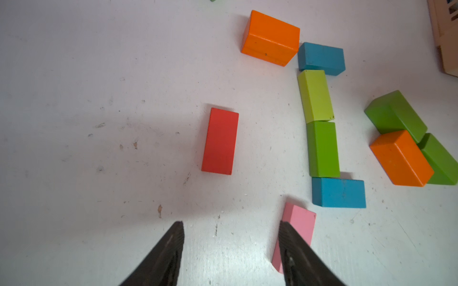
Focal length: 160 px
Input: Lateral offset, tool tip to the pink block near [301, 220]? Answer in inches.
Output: right by 2.9
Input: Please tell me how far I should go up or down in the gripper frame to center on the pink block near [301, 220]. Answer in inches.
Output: down by 2.1
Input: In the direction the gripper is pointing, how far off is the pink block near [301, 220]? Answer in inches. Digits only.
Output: 1.9
